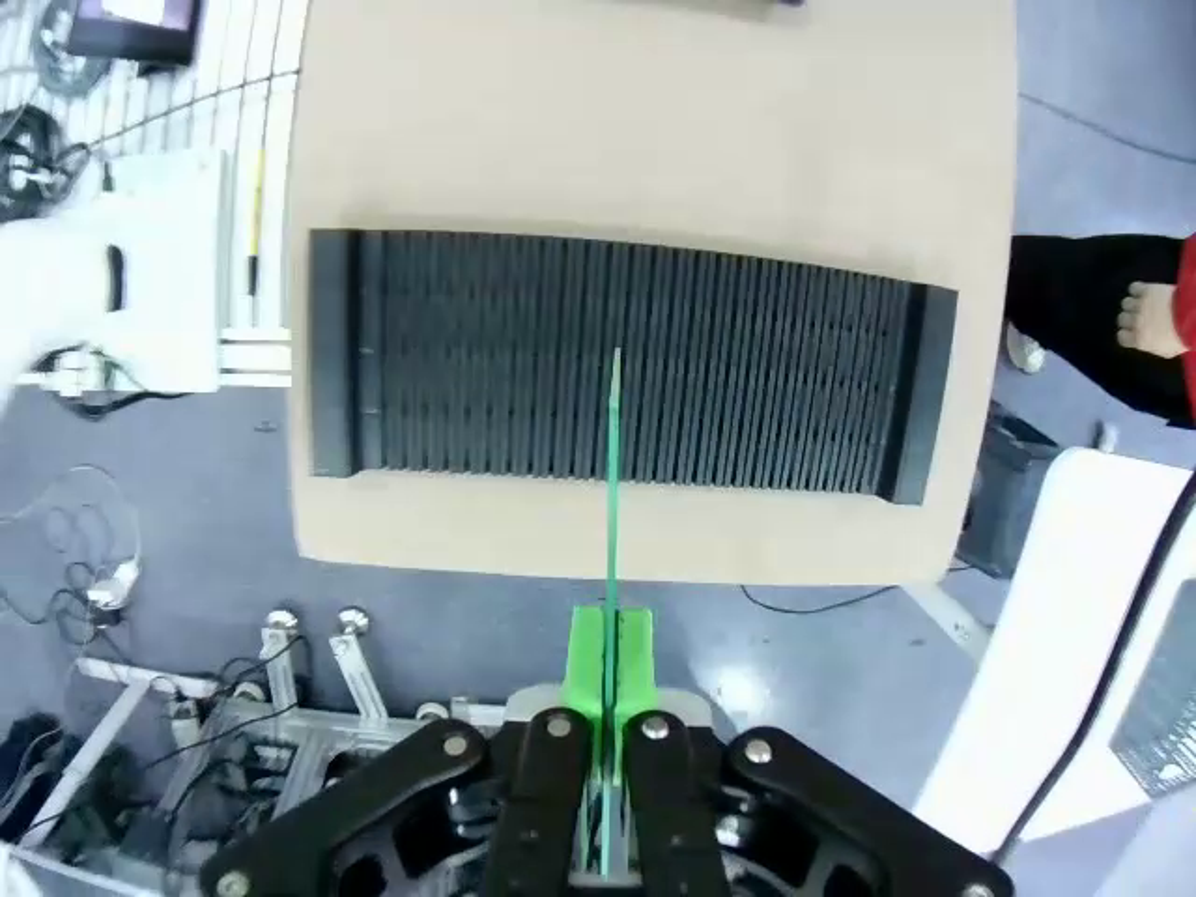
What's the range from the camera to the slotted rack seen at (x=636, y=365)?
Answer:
48.4 cm
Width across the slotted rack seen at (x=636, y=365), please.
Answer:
17.6 cm
